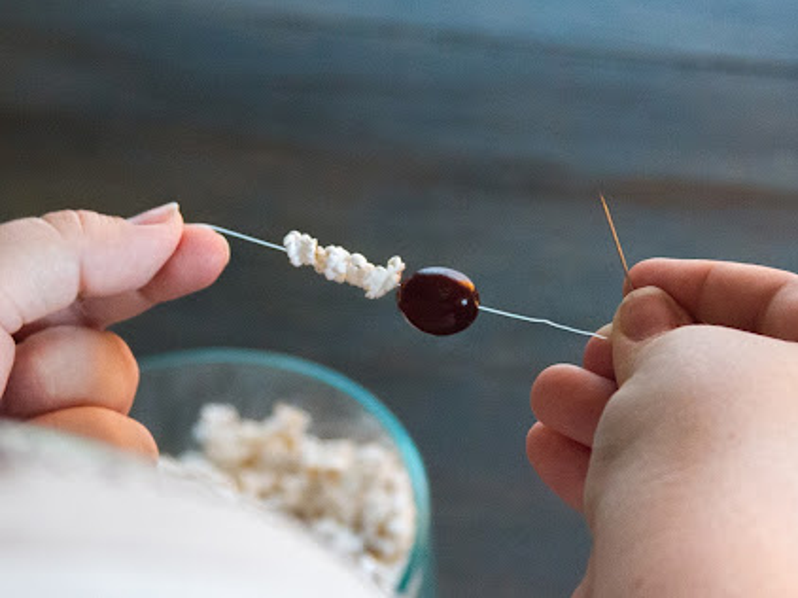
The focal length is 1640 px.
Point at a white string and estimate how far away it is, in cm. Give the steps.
Position in the image: (479, 307)
Endpoints: (199, 224), (604, 337)
Size in pixels = sqrt((604 - 199)^2 + (337 - 224)^2) = 420 px
Physical size ≈ 10.1 cm
Depth = focal length * physical size / size in pixels = 1640 * 10.1 / 420 = 39.4 cm
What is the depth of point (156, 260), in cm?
40.5
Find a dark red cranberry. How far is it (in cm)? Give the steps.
Position in the image: (439, 299)
Endpoints: (398, 292), (475, 307)
Size in pixels = sqrt((475 - 398)^2 + (307 - 292)^2) = 78 px
Physical size ≈ 1.9 cm
Depth = focal length * physical size / size in pixels = 1640 * 1.9 / 78 = 39.9 cm
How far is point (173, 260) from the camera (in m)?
0.412
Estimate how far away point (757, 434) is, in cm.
33.4
